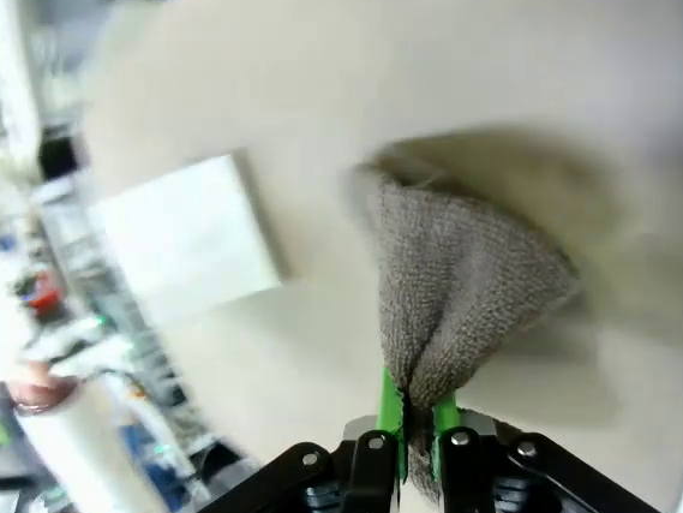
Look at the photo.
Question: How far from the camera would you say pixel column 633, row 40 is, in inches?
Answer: Roughly 4.4 in.

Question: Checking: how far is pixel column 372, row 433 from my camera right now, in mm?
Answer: Roughly 103 mm.

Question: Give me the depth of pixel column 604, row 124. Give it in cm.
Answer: Roughly 13.4 cm.

